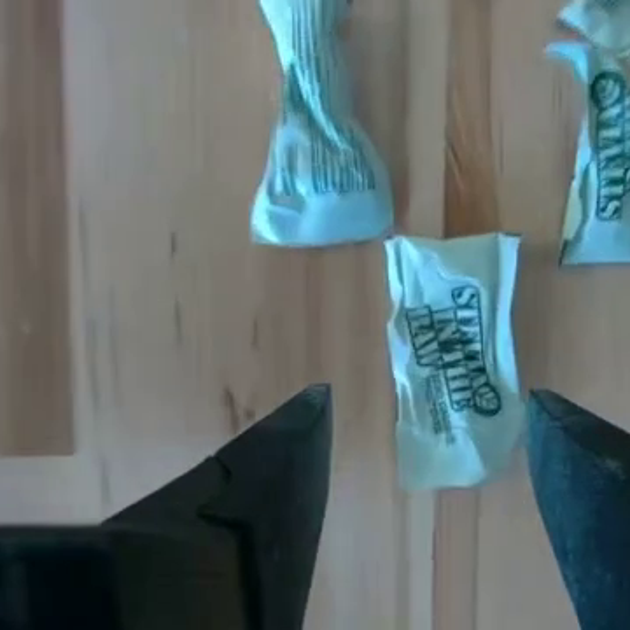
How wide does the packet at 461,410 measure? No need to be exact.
Roughly 3 cm.
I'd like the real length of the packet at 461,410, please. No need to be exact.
6 cm or so.
